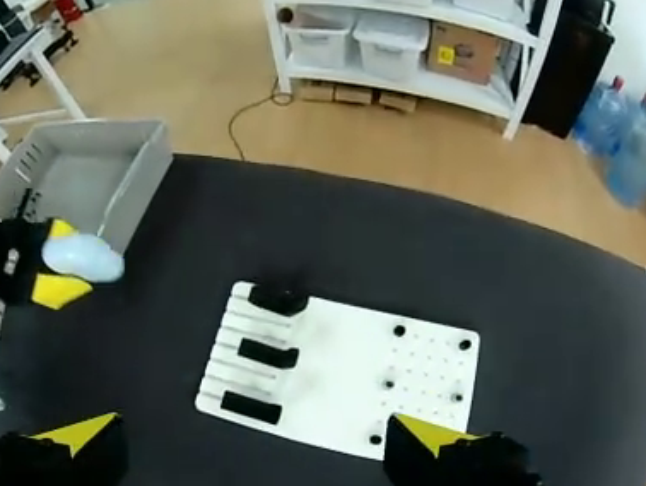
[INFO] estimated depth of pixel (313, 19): 1450 mm.
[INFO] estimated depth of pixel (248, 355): 355 mm.
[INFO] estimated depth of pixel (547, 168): 1495 mm.
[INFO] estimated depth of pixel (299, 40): 1464 mm.
